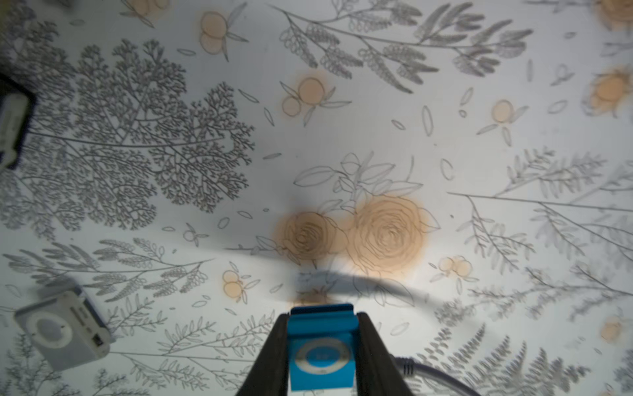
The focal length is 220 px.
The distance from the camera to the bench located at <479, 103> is 10.2 cm.
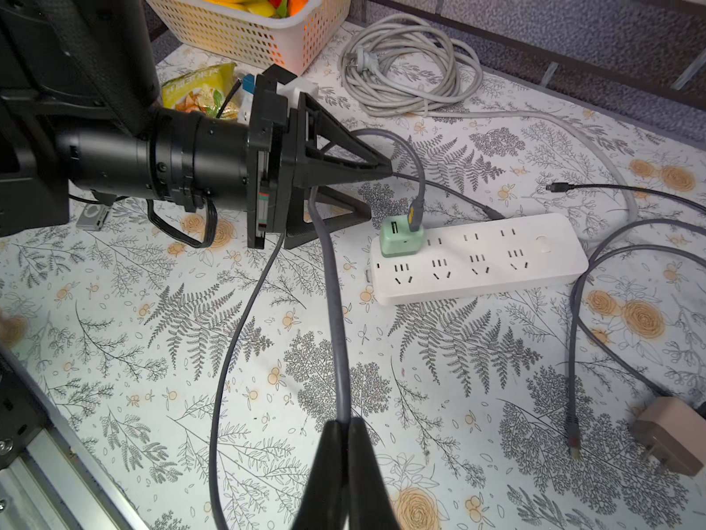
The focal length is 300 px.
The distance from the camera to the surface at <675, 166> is 41.2 cm.
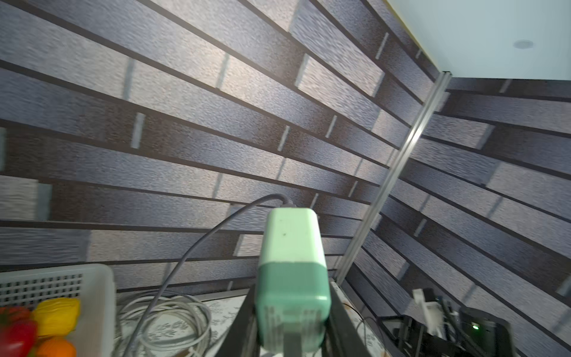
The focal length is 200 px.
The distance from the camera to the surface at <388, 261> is 83.4 cm.
